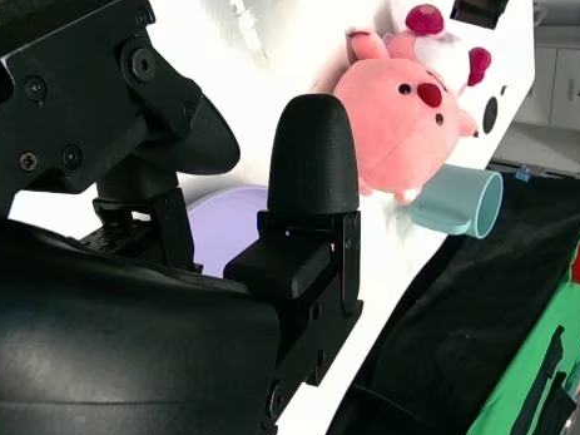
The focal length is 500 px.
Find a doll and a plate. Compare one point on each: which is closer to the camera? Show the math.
Doll: pixel (398, 124), depth: about 41.4 cm
Plate: pixel (224, 227), depth: about 37.6 cm
Compare the depths: 37.6 < 41.4
Closer to the camera: plate
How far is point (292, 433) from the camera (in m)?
0.527
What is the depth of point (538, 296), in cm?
102.2
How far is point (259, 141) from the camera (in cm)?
39.2
